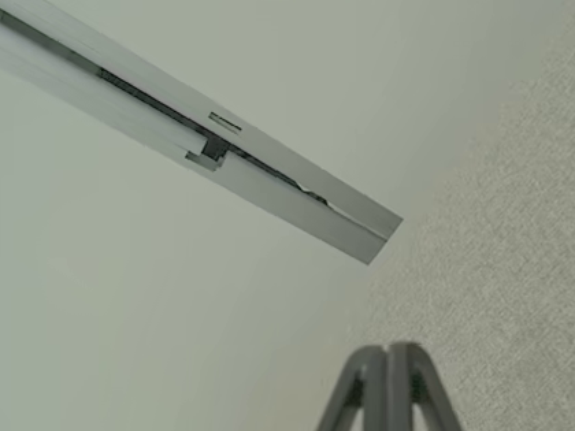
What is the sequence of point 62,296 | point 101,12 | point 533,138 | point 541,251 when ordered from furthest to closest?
1. point 62,296
2. point 101,12
3. point 533,138
4. point 541,251

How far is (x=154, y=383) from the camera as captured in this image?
3.031 ft

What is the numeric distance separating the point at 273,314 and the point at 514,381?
2.059 feet

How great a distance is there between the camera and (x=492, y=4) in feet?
2.283

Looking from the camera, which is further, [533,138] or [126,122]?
[126,122]

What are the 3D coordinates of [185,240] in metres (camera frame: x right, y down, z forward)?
(-0.119, 0.032, 0.826)

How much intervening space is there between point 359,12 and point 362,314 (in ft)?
1.257

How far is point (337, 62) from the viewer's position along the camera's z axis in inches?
28.63

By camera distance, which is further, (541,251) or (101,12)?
(101,12)

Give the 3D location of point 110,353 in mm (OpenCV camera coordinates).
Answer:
(-231, 184, 904)

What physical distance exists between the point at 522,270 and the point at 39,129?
24.23 inches

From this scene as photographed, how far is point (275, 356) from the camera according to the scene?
89.6 centimetres

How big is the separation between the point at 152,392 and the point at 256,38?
0.493 metres

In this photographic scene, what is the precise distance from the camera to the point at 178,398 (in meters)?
0.935

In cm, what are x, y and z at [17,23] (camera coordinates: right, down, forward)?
(-26.5, -18.7, 73.4)

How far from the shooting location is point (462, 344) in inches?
11.85

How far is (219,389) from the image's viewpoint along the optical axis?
926 millimetres

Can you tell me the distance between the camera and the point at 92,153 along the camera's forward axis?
0.783m

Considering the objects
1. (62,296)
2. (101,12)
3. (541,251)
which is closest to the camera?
(541,251)

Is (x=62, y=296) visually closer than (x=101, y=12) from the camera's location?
No

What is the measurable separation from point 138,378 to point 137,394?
0.100 ft

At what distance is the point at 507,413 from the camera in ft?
0.812

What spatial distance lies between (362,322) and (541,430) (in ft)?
0.642
